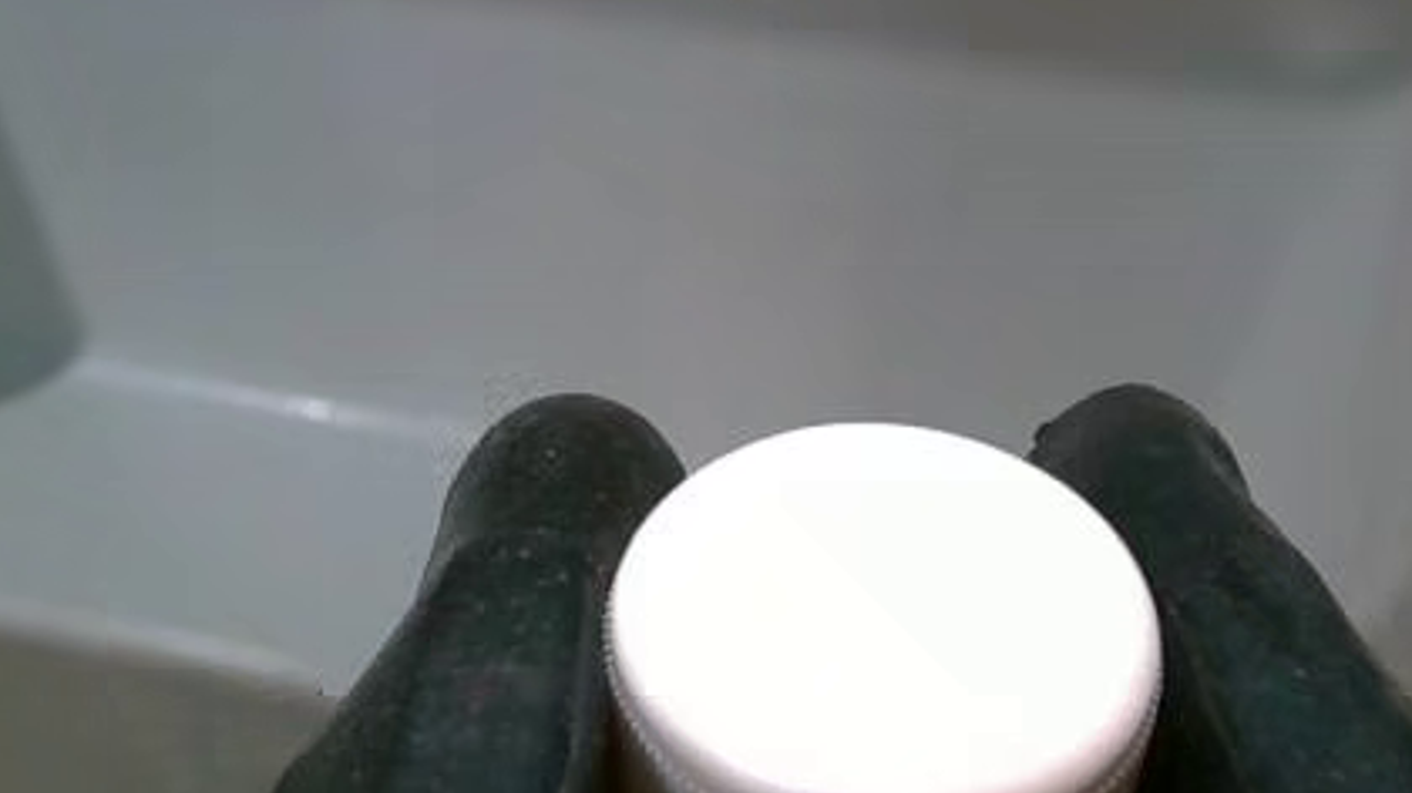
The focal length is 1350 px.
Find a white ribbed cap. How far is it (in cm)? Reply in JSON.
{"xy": [882, 663], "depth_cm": 6.5}
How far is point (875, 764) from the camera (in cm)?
6.1
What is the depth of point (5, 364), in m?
0.282
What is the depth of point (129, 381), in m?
0.279
